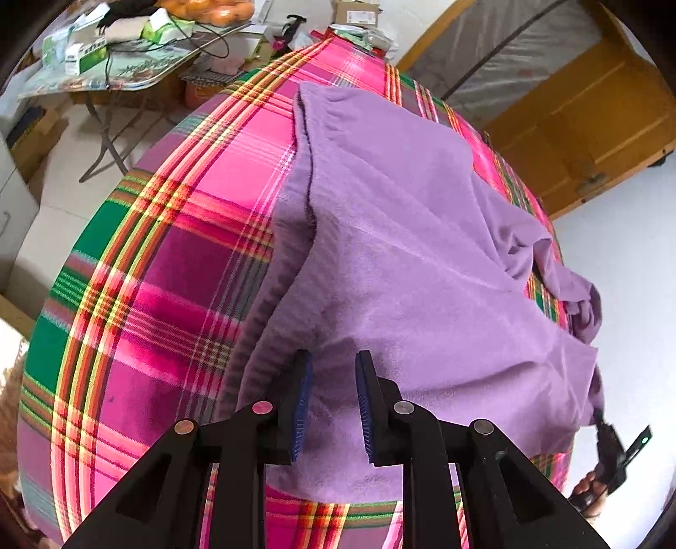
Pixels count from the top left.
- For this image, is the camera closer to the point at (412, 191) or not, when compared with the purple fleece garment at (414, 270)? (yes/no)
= no
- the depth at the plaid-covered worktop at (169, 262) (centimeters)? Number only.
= 11.5
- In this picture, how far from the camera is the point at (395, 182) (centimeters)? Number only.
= 18.4
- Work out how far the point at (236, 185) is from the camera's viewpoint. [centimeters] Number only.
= 14.4
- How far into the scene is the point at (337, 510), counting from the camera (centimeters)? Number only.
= 11.1
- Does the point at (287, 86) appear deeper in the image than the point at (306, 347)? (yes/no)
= yes
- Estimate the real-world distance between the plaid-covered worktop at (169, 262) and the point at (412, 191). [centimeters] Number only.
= 17.8
